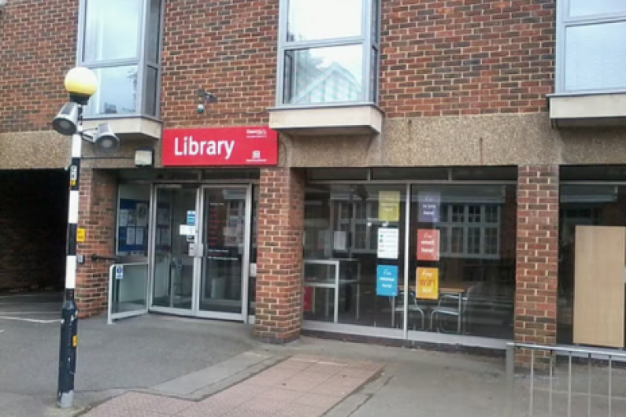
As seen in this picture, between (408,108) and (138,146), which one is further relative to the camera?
(138,146)

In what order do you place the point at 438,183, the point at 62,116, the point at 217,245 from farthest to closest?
the point at 217,245 > the point at 438,183 > the point at 62,116

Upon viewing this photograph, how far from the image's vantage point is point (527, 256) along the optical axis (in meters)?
7.07

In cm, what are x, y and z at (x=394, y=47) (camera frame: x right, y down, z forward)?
(108, -213, 785)

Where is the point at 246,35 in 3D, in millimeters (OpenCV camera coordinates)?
(-964, -2530, 8648)

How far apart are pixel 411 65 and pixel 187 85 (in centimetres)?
342

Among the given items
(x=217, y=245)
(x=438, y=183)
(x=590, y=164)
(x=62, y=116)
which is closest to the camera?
(x=62, y=116)

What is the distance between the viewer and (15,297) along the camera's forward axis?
12.4 metres

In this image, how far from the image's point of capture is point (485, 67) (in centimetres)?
741

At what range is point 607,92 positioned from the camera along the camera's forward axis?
21.2 feet

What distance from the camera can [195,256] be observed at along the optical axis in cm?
988

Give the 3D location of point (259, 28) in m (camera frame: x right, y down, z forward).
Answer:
(-0.77, -2.60, 8.58)

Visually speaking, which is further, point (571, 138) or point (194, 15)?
point (194, 15)

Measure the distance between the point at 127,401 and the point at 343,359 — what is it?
2.79m

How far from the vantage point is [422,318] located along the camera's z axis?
27.6ft

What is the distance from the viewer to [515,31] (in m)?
7.29

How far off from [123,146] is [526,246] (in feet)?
20.1

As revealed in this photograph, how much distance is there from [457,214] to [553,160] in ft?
5.43

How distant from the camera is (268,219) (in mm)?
8352

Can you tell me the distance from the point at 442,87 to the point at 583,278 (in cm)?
299

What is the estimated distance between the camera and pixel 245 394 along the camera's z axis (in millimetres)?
6074

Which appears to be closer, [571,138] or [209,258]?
[571,138]

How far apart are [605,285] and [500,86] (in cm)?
280
